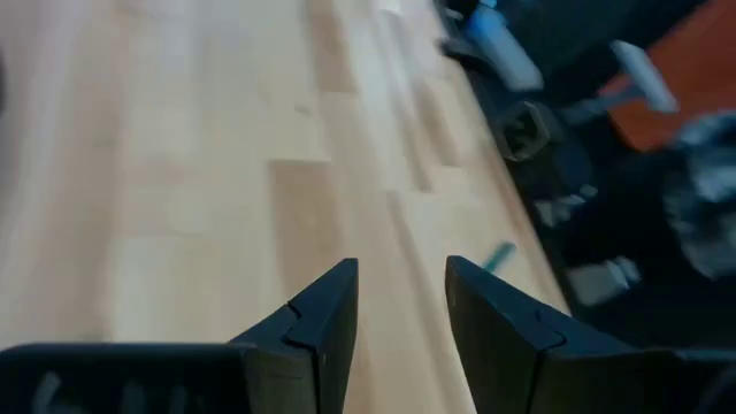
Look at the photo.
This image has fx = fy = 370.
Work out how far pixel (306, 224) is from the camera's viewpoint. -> Roughly 25.5 cm.
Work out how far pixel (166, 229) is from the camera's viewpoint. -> Roughly 21.8 cm.
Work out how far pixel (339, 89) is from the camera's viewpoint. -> Roughly 33.2 cm.
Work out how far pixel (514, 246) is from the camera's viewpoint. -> Roughly 32.3 cm.
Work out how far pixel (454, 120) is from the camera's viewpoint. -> Roughly 37.5 cm.
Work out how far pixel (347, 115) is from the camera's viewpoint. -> Roughly 32.0 cm.
